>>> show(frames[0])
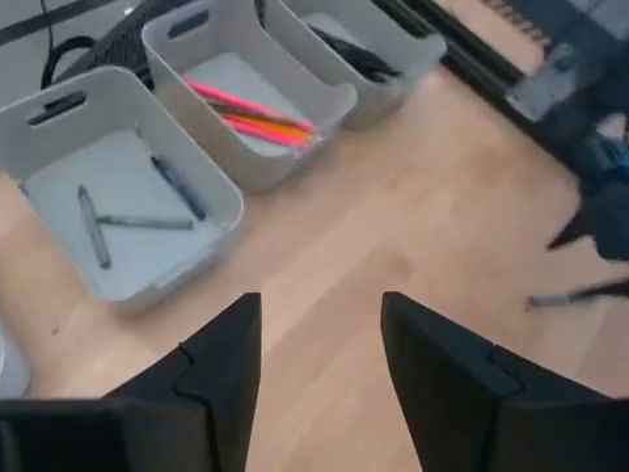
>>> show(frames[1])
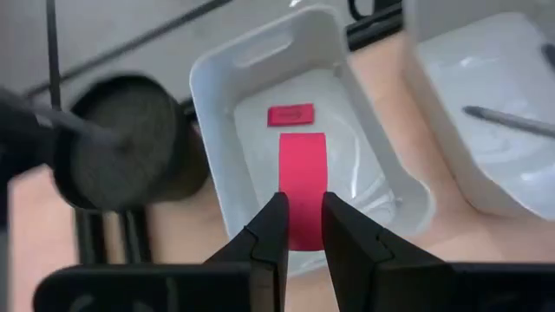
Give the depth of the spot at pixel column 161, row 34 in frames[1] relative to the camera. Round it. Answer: 150 centimetres
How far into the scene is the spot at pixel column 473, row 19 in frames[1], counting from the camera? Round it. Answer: 27 centimetres
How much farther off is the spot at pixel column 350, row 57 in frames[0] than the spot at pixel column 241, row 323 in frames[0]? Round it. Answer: 46 centimetres
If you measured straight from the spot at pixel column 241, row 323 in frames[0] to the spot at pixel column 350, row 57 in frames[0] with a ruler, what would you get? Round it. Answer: 53 centimetres
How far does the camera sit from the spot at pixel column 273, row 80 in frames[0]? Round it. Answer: 51 centimetres
